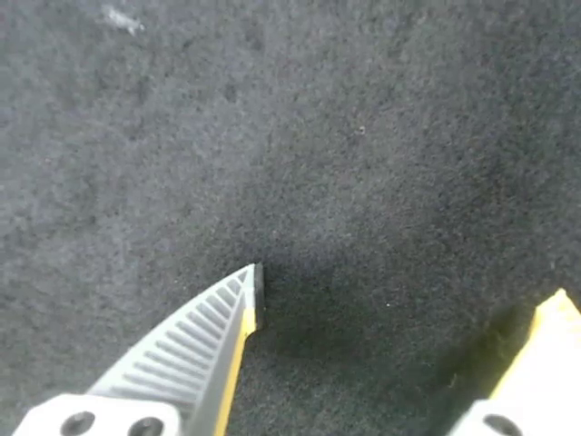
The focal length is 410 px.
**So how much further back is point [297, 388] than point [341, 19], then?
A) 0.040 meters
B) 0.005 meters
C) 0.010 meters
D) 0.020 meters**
D

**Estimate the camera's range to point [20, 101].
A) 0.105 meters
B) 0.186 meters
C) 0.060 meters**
A

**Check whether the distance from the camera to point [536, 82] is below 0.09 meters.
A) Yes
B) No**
B

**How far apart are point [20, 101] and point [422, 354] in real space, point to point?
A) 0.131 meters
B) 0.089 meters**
A

